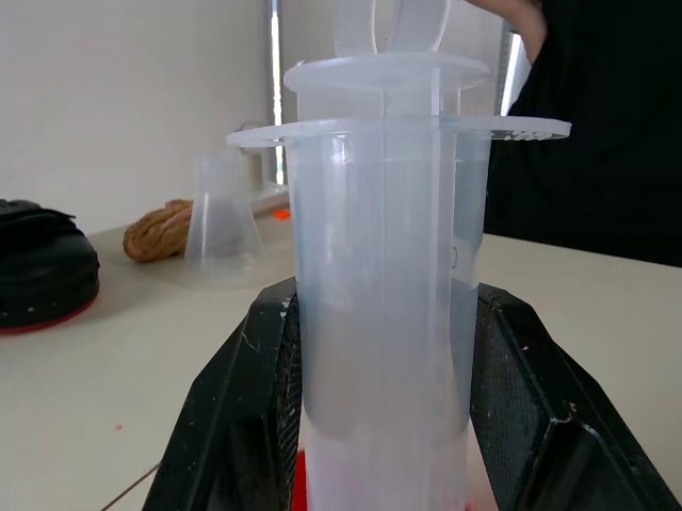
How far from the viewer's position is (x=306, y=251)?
0.264 ft

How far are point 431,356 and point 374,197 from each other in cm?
3.1

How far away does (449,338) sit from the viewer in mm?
78

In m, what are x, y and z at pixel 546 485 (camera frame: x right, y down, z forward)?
(0.031, 0.034, 0.061)

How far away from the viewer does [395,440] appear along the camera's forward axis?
82mm

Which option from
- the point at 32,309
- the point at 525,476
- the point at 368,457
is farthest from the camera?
the point at 32,309

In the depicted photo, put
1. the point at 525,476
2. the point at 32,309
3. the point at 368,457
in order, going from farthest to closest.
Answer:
the point at 32,309
the point at 368,457
the point at 525,476

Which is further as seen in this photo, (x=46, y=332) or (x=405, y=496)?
(x=46, y=332)

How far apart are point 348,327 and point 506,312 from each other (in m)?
0.029

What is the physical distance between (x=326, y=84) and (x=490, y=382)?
62 mm

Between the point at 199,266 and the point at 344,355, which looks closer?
the point at 344,355

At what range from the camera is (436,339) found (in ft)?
0.251

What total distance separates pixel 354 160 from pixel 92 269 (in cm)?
37.8

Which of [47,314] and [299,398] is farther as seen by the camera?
[47,314]

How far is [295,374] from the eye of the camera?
8.2 cm

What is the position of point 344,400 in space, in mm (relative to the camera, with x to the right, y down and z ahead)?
(1, 28, 82)

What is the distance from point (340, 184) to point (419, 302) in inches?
0.99

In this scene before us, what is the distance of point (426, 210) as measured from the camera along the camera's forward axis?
0.072 m

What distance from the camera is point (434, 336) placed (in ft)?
0.250

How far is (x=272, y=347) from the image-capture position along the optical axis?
0.069m

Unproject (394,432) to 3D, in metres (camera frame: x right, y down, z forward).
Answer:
(0.011, 0.034, 0.082)

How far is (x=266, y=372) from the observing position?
63 mm

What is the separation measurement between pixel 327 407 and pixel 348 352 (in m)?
0.015
